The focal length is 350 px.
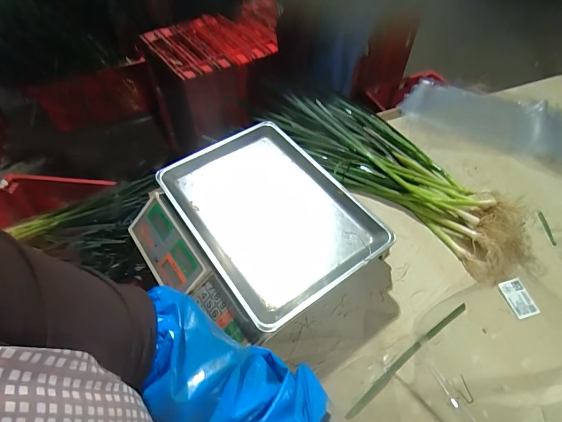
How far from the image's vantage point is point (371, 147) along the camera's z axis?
76.7cm

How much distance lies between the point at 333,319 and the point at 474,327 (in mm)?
215

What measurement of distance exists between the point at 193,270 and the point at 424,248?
40.1cm

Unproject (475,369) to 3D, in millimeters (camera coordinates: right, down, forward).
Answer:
(279, 227, 507)

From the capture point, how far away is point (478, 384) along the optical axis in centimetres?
49.6

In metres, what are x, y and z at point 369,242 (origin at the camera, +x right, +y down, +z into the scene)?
(0.134, 0.047, 0.535)

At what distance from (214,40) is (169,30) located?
0.570 ft

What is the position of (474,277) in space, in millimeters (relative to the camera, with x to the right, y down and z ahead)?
(323, 111, 594)

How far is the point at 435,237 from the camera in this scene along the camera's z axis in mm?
645

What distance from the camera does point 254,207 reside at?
662mm

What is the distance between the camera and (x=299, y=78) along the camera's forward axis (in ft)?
3.648

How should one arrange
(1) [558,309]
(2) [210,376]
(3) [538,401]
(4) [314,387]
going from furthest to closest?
(1) [558,309] > (3) [538,401] > (4) [314,387] > (2) [210,376]

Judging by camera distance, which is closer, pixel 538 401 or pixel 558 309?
pixel 538 401

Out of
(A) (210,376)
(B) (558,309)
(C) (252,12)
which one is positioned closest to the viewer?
(A) (210,376)

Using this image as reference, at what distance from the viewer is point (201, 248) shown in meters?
0.523

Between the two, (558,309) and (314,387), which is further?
(558,309)

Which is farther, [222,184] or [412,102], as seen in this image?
[412,102]

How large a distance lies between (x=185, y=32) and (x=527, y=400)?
147.3cm

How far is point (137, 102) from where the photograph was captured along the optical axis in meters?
1.925

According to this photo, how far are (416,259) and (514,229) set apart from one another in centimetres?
16.6

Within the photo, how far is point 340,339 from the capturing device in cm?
53.9

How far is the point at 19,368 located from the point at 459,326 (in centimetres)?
55.7

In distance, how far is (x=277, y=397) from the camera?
0.314 meters
